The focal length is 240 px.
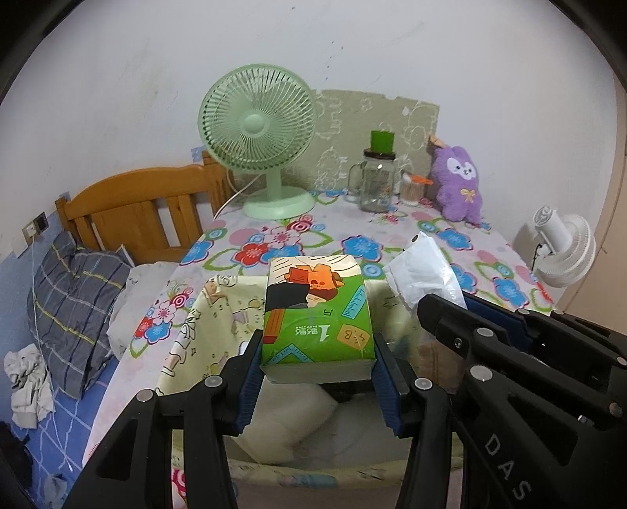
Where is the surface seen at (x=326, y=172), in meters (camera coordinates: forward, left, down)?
(0.619, -0.028, -0.276)

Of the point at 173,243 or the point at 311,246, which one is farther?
the point at 173,243

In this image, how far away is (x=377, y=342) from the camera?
0.107m

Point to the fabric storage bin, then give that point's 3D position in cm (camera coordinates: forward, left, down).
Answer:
(183, 333), at (15.3, 9.6, 4.3)

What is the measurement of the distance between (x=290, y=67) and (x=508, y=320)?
656 mm

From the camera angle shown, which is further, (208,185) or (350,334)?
(208,185)

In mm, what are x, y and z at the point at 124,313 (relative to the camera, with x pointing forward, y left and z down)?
(390, 407, 84)

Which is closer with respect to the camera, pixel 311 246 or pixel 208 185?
pixel 311 246

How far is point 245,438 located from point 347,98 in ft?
2.215

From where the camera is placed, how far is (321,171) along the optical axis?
2.023 feet

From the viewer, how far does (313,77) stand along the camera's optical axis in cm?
45.2

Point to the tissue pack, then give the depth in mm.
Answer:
(315, 317), 114 mm

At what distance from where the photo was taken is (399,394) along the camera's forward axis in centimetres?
7.1

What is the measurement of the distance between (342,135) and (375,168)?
168 millimetres

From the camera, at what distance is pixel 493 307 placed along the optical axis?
0.306 ft

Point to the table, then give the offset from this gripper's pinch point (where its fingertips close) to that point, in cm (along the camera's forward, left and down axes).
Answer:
[450, 234], offset (33.6, -29.5, -12.1)

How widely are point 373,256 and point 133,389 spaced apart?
1.324ft

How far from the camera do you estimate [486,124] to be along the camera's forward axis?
46.8 centimetres

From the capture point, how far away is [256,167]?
41.9 centimetres

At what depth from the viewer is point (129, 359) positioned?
227 millimetres
